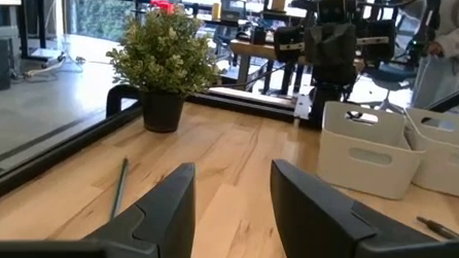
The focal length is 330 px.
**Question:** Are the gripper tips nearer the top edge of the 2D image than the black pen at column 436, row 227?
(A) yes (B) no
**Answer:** (A) yes

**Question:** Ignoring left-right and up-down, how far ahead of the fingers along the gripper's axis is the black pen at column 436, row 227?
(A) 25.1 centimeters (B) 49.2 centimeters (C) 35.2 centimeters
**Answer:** (A) 25.1 centimeters

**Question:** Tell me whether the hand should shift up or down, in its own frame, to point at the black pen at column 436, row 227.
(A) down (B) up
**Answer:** (A) down

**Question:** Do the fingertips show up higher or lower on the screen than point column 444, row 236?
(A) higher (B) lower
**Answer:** (A) higher

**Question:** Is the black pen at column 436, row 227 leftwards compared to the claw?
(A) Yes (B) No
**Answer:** (B) No

